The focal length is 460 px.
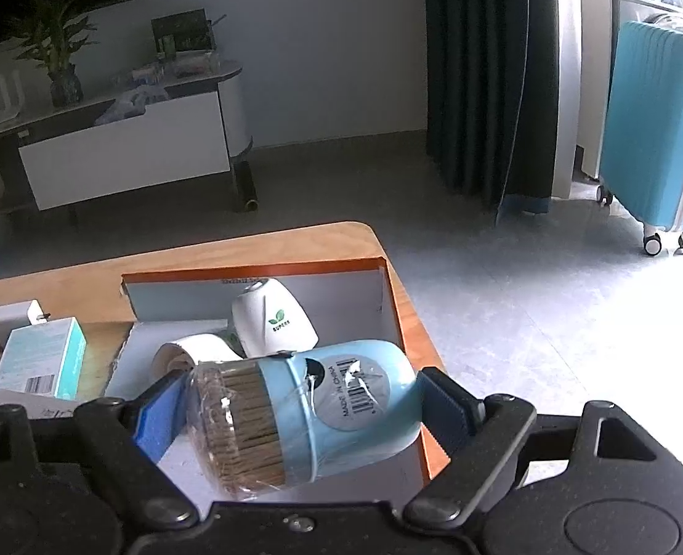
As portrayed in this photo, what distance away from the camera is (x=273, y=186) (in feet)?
4.826

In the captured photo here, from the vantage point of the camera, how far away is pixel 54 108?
111.9 centimetres

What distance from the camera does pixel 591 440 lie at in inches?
2.86

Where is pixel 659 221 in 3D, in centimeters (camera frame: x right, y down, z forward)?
(85.6, -14.3, 101.1)

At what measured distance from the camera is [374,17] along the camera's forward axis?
137.2 centimetres

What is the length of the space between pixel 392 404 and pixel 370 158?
1.560 meters

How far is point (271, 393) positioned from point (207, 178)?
1552 millimetres

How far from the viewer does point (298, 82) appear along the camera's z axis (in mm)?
1478

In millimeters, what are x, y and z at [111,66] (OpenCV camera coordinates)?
(-754, -706, 1281)

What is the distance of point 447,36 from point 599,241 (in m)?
0.746

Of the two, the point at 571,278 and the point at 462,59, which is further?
the point at 462,59

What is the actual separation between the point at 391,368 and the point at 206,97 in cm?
109.8

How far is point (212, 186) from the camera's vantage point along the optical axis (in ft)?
4.888

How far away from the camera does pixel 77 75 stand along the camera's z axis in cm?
125.9

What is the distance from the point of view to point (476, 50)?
3.589ft

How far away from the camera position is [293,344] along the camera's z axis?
30.0 cm

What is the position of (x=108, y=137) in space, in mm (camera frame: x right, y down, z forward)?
(-591, -361, 1032)

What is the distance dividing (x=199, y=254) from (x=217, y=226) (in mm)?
847

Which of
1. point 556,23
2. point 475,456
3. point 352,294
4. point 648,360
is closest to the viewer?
point 475,456

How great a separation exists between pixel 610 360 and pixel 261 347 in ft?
2.563

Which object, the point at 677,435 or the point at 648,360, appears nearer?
the point at 677,435

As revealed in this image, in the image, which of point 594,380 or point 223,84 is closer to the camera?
point 594,380

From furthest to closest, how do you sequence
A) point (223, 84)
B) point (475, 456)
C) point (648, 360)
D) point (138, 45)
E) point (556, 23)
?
point (138, 45), point (223, 84), point (556, 23), point (648, 360), point (475, 456)
